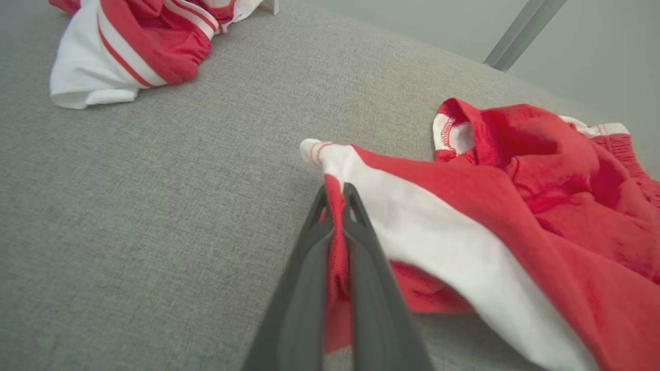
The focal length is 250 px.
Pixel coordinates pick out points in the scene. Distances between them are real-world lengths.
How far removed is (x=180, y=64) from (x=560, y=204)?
0.24 metres

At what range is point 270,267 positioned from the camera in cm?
12.6

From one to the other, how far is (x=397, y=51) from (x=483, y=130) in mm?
143

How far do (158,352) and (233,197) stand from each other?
0.250 ft

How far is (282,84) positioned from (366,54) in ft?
0.33

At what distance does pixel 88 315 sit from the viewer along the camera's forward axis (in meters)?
0.10

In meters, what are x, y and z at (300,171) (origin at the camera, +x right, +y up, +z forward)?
(-0.018, 0.004, 0.155)

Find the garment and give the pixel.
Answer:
(515, 205)

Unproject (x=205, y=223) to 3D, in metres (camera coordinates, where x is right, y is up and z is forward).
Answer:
(-0.064, -0.024, 0.130)

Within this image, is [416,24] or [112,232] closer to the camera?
[112,232]

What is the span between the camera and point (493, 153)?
168 millimetres

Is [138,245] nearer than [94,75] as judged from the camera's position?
Yes

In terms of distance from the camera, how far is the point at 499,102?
248mm

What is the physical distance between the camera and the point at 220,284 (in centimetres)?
11.8

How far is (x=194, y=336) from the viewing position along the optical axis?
0.11m

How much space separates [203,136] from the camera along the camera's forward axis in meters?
0.16

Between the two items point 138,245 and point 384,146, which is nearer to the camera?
point 138,245

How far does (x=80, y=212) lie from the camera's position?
0.398ft
